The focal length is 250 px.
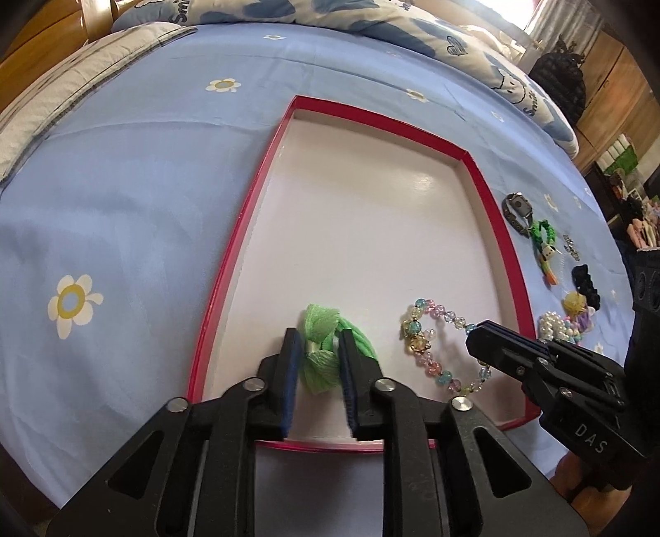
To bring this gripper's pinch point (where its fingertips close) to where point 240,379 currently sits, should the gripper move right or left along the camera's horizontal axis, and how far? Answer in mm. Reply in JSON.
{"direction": "left", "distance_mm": 38}

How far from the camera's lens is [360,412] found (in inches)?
2.73

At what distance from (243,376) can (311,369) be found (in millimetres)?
34

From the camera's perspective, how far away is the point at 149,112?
0.664 feet

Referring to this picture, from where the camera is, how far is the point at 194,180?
168mm

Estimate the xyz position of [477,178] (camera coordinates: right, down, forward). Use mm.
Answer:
(174, -102, 226)

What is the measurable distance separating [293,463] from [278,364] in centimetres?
5.7

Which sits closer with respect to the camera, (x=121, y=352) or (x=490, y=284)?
(x=121, y=352)

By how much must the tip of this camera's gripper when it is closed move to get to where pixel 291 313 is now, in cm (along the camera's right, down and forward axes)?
(-1.4, -1.2, 0.7)

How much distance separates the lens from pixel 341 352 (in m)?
0.104

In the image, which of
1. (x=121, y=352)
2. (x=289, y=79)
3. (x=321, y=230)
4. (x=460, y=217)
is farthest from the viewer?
(x=289, y=79)

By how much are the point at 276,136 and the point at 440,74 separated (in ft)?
2.177

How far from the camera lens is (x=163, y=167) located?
0.169m

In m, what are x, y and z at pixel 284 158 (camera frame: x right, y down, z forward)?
(-0.028, -0.096, 0.198)

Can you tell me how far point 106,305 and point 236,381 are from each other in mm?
90

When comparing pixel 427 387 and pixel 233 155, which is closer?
pixel 427 387

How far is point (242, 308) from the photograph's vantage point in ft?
0.433

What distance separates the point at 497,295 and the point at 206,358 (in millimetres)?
216

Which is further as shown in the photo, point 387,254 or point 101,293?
point 387,254

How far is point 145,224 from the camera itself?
0.142 metres

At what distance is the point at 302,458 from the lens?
0.325 feet

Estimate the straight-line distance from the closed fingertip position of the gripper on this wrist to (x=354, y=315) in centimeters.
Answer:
2.7

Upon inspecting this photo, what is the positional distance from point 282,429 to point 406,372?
9.3 cm

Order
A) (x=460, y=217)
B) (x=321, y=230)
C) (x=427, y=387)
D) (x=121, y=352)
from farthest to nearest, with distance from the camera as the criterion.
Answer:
(x=460, y=217)
(x=321, y=230)
(x=427, y=387)
(x=121, y=352)

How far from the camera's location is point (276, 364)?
0.303 ft

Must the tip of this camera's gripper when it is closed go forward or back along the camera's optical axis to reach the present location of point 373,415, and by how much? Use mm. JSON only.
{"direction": "back", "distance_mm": 62}

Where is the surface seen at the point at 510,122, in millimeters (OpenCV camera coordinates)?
(563, -436, 484)
